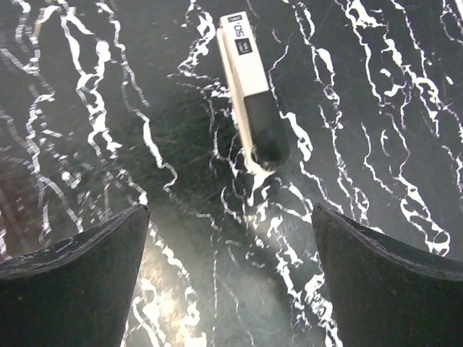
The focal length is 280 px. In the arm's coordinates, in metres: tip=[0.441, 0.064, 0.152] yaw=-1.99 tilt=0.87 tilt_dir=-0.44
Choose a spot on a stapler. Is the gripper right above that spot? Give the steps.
Stapler: at (261, 126)
Going straight down, the gripper lands at: (230, 195)
Gap right in the image ~ 0.027 m
Gap up in the image ~ 0.061 m
Image right, in the arm's axes = (cos(yaw), sin(yaw)) = (cos(-1.99), sin(-1.99)) = (-0.407, -0.913)
Image up, in the arm's axes = (-sin(yaw), cos(yaw)) = (0.913, -0.407)
Move = gap right * image right + gap up * image up = 0.027 * (-0.407, -0.913) + 0.061 * (0.913, -0.407) = (0.045, -0.049) m
New position = tip + move = (0.441, 0.064) + (0.045, -0.049) = (0.486, 0.015) m
Length of the move = sqrt(0.045**2 + (-0.049)**2) = 0.067 m
Lined up (within 0.02 m)? 0.067 >= 0.02, so no
